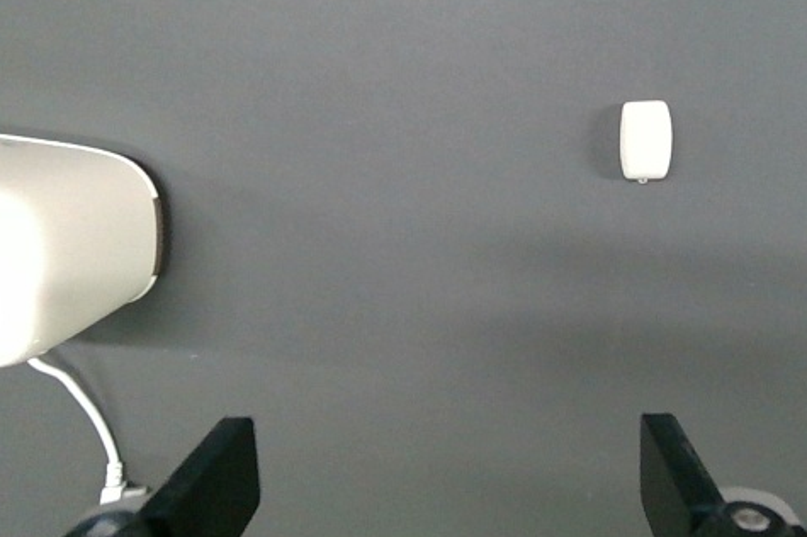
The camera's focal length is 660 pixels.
Whats the length of the small white bun located at (644,140)
[A] 0.7 cm
[B] 6.4 cm
[C] 1.4 cm
[D] 3.0 cm
[B] 6.4 cm

Say which is more distant from the camera: the small white bun located at (644,140) or the white toaster located at (38,237).
[A] the small white bun
[B] the white toaster
[A] the small white bun

7 cm wide hole, the small white bun located at (644,140) pass or not
[A] Yes
[B] No
[A] Yes

